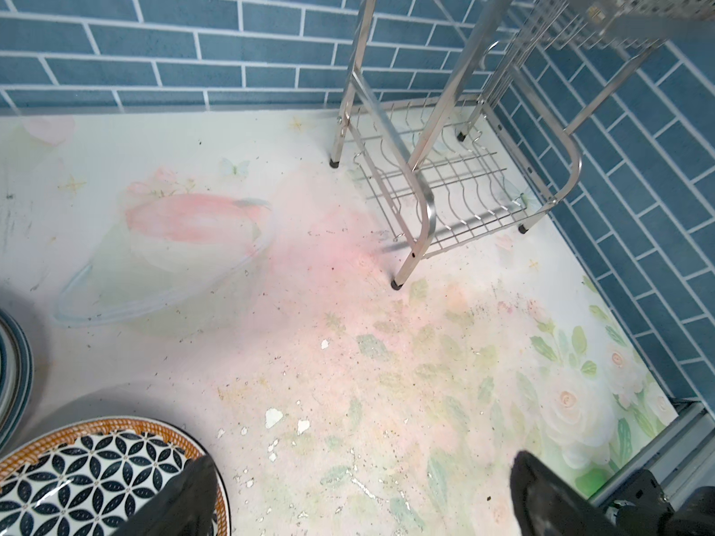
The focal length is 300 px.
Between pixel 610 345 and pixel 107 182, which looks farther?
pixel 610 345

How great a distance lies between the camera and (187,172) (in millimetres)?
438

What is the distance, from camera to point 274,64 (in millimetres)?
514

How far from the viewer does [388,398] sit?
14.61 inches

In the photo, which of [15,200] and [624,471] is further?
[624,471]

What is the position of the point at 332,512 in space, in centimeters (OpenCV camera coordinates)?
(-2.6, 24.2, 30.4)

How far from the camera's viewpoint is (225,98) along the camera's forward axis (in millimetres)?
529

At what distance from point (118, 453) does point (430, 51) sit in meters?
0.74

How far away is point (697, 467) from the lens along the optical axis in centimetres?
44.4

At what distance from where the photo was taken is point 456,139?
25.39 inches

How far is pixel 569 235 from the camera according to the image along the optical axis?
0.65 m

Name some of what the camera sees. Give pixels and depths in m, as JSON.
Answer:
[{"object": "black-lattice plate", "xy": [60, 473], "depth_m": 0.251}]

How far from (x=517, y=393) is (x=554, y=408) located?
6.4 cm

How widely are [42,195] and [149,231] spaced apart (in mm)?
121

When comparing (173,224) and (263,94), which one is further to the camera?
(263,94)

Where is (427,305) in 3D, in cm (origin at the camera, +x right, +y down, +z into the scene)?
(10.5, 5.5, 44.6)

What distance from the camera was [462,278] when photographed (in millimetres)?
486
